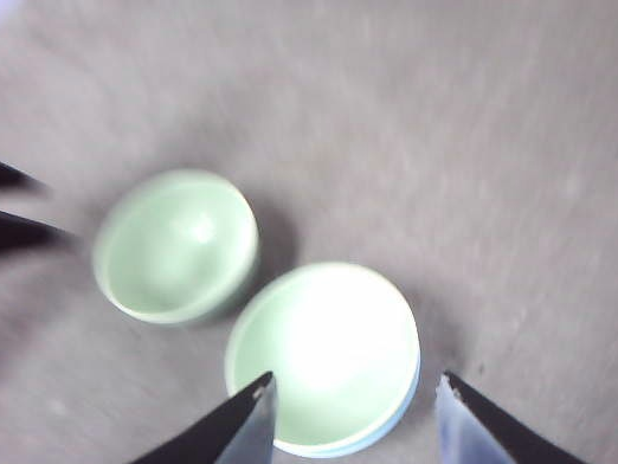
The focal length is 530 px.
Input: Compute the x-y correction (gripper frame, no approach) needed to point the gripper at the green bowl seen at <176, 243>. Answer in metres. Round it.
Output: 0.17 metres left and 0.07 metres down
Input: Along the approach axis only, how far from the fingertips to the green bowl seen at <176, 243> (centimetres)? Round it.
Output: 35 centimetres
